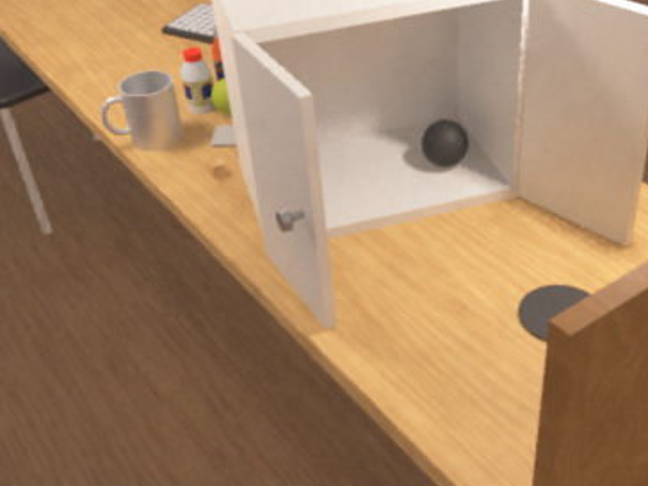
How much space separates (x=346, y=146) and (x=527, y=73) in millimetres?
332

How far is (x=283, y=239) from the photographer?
109.4 centimetres

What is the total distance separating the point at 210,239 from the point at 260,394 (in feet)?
3.17

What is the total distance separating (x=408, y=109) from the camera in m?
1.38

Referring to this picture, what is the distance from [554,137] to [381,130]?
1.059 ft

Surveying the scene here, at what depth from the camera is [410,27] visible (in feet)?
4.24

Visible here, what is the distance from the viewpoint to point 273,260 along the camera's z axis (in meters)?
1.17

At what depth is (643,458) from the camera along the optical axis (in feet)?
2.56

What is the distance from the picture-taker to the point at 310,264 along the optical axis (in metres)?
1.03

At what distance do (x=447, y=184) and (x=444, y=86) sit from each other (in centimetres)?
19.3

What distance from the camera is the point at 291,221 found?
0.97 metres

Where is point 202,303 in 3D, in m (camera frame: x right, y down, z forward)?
(-0.330, 0.164, 2.404)

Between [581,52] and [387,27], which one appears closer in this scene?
[581,52]

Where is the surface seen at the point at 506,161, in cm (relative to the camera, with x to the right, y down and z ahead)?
(25.7, -11.6, 123.9)

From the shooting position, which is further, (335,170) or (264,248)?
(335,170)

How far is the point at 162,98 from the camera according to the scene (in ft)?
4.54

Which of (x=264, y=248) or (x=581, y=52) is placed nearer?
(x=581, y=52)
